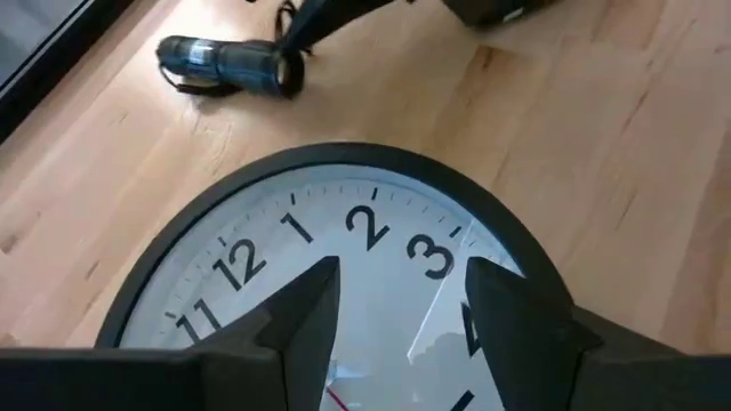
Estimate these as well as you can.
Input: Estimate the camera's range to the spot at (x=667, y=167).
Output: 6.8 inches.
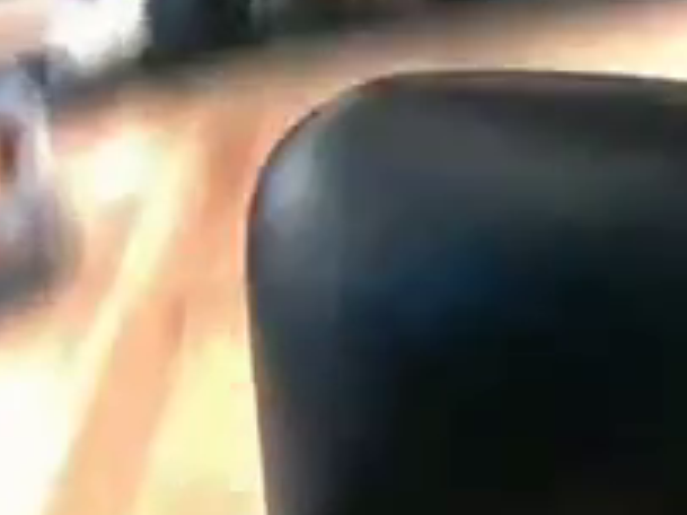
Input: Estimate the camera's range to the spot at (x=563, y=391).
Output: 2.6 inches.
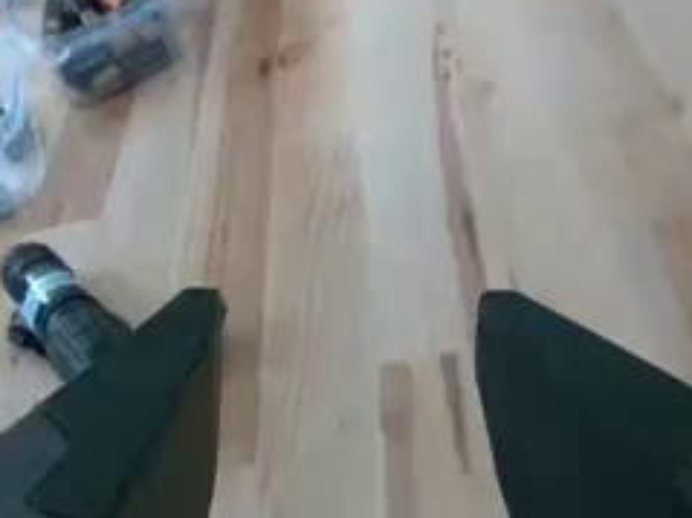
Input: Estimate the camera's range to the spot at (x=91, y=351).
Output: 14.0 inches.
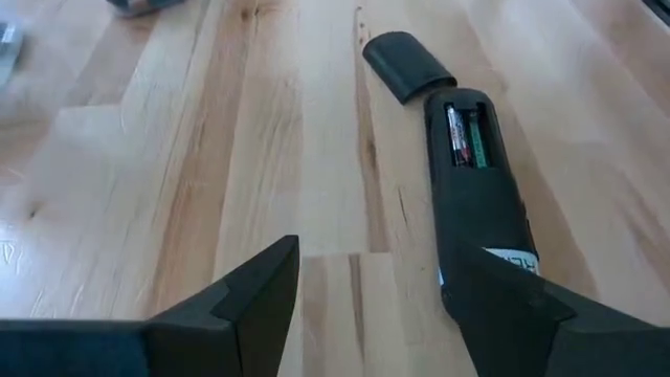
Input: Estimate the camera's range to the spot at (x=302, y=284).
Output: 6.2 inches.
